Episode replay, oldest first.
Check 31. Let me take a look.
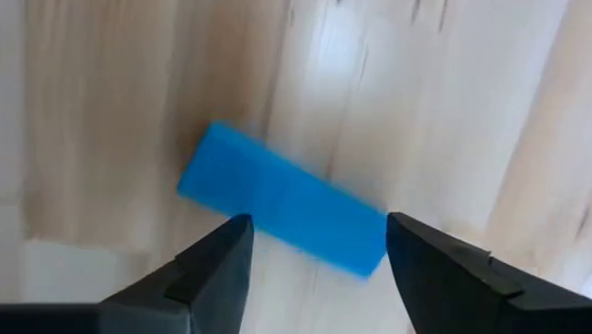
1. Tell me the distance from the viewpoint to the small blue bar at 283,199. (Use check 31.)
around 12.2 cm
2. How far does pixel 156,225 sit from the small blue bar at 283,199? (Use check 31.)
around 4.9 cm
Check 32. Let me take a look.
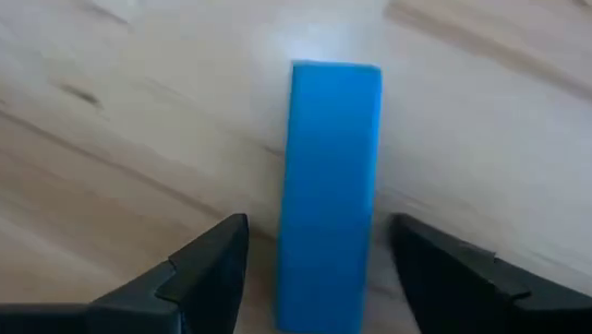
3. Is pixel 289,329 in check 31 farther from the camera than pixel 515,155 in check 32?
yes
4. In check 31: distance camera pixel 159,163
around 12.5 cm
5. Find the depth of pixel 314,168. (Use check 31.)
around 13.5 cm
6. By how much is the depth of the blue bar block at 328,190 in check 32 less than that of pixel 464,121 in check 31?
4.0 cm
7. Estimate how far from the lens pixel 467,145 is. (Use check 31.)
around 14.3 cm
